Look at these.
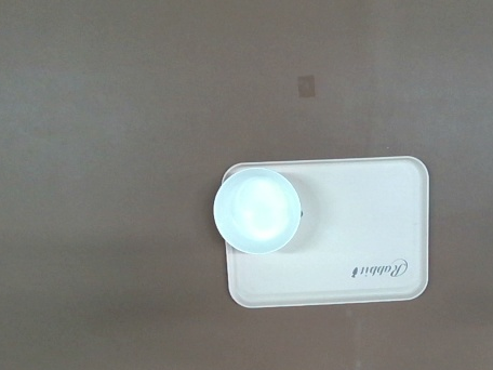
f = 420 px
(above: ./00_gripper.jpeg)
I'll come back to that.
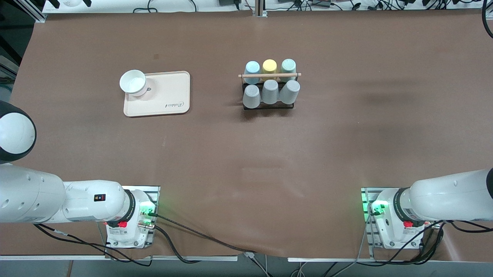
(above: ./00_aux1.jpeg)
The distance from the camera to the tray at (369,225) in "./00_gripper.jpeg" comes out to sixty-four centimetres.
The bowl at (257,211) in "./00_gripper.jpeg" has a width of twelve centimetres.
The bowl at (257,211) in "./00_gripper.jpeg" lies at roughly sixty-one centimetres from the camera.
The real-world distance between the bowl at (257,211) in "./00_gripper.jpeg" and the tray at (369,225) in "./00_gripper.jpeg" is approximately seventeen centimetres.
